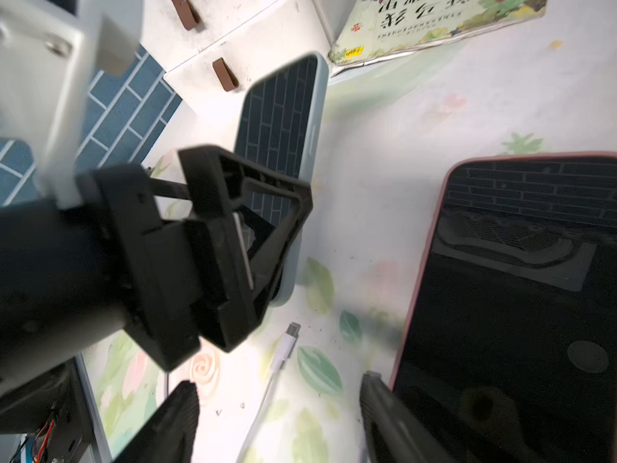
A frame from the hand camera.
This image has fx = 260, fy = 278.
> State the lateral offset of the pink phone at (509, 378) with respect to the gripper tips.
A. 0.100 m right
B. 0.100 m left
A
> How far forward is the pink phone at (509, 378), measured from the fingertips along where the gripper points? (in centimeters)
1.3 cm
